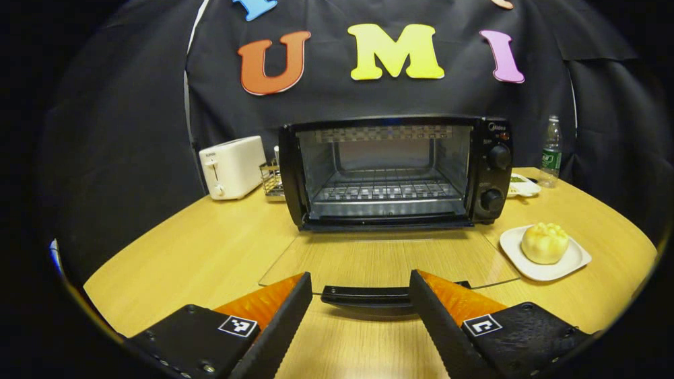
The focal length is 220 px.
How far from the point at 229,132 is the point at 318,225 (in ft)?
2.101

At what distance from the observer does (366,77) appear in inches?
23.70

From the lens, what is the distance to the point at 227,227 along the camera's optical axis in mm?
368

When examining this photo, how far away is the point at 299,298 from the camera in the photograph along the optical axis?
0.387 feet

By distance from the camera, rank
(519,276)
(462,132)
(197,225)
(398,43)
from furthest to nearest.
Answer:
(398,43)
(197,225)
(462,132)
(519,276)

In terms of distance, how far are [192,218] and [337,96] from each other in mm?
578

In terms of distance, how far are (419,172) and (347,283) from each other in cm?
31.2

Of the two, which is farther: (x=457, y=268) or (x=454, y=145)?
(x=454, y=145)

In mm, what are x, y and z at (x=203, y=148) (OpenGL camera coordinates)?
(-568, 187, -760)

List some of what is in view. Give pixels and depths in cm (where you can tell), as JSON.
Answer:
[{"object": "water bottle", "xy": [549, 151]}, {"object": "small wire rack", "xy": [270, 180]}, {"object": "white toaster", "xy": [232, 166], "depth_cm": 46.9}, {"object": "black electric oven", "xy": [399, 169], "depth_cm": 45.2}, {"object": "white plate", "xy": [567, 267]}, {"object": "pale bun", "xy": [545, 242]}]

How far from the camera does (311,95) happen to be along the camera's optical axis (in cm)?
64.8

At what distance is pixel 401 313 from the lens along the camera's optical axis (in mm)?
159

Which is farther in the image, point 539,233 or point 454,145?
point 454,145

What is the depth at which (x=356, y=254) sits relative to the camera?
0.270m

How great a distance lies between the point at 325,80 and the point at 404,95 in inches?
10.41

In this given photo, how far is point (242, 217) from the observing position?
15.92 inches

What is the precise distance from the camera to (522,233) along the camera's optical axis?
0.727 feet

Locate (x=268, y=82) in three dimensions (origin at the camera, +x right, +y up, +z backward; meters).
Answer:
(-0.255, 0.427, -0.653)
